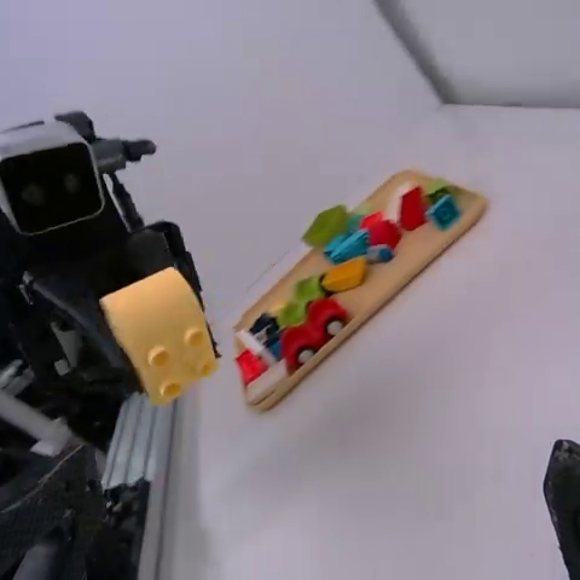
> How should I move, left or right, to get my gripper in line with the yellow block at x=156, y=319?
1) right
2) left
2) left
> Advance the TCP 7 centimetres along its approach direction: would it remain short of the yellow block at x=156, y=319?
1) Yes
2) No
1) Yes
